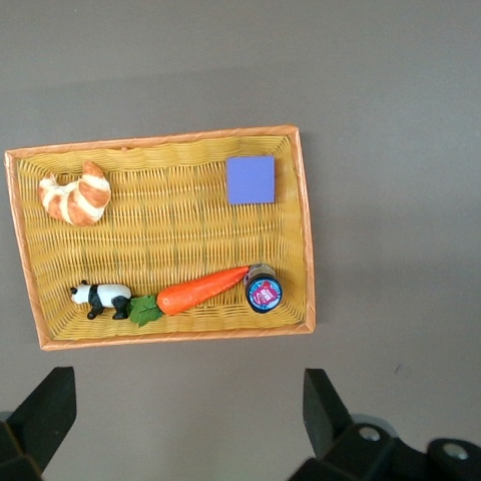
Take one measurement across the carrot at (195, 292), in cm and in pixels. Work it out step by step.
True span ≈ 13.2 cm
Edges: (157, 305), (244, 276)
Apparent span = √((244 − 157)² + (305 − 276)²) = 92 px
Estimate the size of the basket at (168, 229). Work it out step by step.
True span ≈ 39.4 cm
Edges: (20, 253), (309, 227)
Apparent span = √((309 − 20)² + (253 − 227)²) = 290 px
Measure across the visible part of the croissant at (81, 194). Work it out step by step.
True span ≈ 9.7 cm
Edges: (44, 208), (109, 185)
Apparent span = √((109 − 44)² + (208 − 185)²) = 69 px
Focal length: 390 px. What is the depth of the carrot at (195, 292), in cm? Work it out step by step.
Depth = focal length × true span ÷ apparent span = 390 × 13.2 ÷ 92 = 56.0 cm
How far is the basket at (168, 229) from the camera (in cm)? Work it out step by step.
Depth = focal length × true span ÷ apparent span = 390 × 39.4 ÷ 290 = 53.0 cm
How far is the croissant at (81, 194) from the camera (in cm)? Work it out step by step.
Depth = focal length × true span ÷ apparent span = 390 × 9.7 ÷ 69 = 54.8 cm
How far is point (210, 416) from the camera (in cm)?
63.1
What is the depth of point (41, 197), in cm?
54.4
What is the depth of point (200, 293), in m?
0.562
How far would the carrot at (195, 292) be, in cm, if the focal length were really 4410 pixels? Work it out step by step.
Depth = focal length × true span ÷ apparent span = 4410 × 13.2 ÷ 92 = 632.7 cm
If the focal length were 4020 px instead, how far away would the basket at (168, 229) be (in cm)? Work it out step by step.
Depth = focal length × true span ÷ apparent span = 4020 × 39.4 ÷ 290 = 546.2 cm
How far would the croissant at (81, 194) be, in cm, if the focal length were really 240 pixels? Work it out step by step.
Depth = focal length × true span ÷ apparent span = 240 × 9.7 ÷ 69 = 33.7 cm
